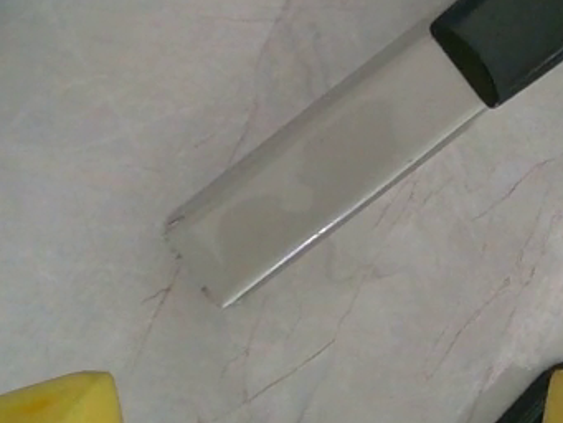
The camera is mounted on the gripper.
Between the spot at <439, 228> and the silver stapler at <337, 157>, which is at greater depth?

The spot at <439, 228>

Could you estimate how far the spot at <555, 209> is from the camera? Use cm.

20.2 centimeters

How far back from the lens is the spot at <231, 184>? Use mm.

162 millimeters

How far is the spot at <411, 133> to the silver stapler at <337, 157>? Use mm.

19 millimeters

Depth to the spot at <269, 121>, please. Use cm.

19.5 centimeters

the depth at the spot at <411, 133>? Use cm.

15.1 centimeters

